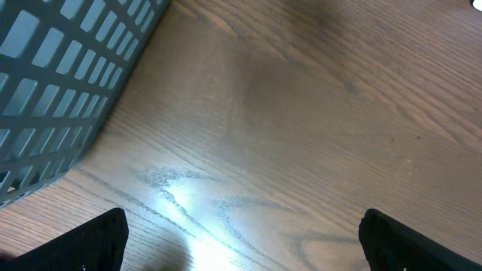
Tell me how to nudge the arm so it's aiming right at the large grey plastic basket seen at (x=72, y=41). left 12.2 cm, up 5.7 cm
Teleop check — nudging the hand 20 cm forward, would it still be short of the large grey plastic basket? nope
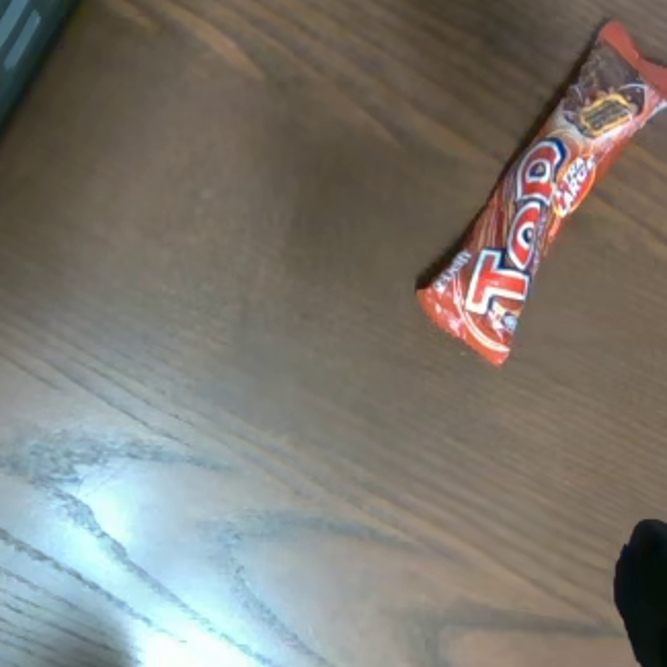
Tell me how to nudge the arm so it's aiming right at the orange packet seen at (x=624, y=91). right 16.3 cm, up 3.0 cm
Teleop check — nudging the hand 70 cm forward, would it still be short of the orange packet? nope
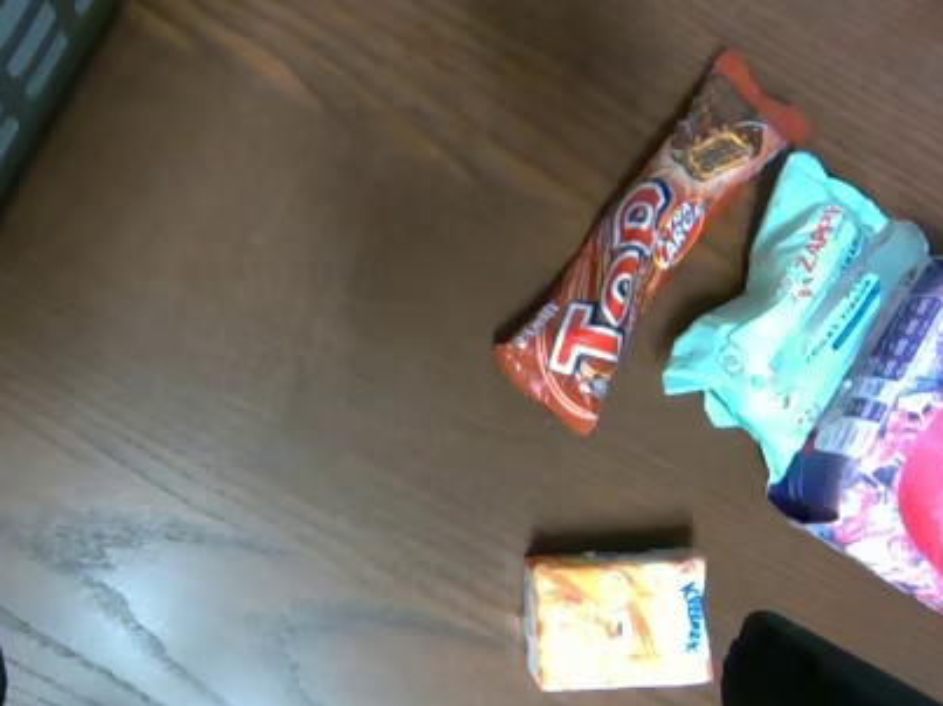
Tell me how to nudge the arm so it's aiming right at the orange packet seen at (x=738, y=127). right 16.1 cm, up 2.9 cm
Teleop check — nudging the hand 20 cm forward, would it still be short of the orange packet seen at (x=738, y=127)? yep
